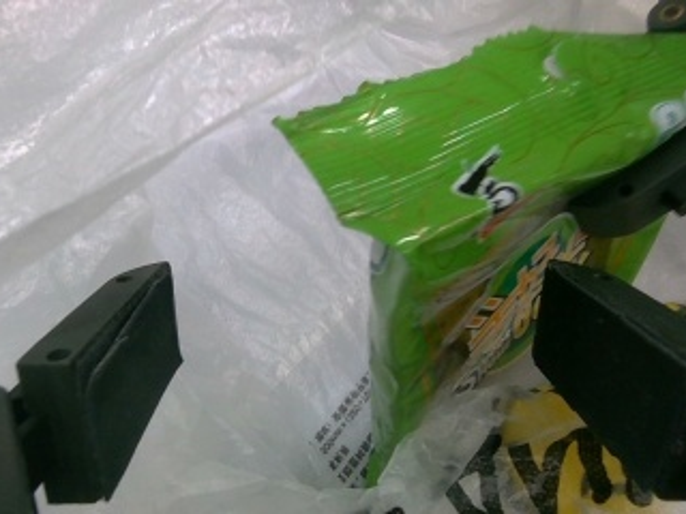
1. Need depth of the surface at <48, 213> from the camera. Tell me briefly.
Estimated at 7.4 in.
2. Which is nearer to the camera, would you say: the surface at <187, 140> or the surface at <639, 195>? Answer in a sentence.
The nearer one is the surface at <639, 195>.
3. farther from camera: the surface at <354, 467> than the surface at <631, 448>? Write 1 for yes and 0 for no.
1
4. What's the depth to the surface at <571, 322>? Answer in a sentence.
Its depth is about 3.4 in.
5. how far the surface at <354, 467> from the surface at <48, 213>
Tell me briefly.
~6.4 in
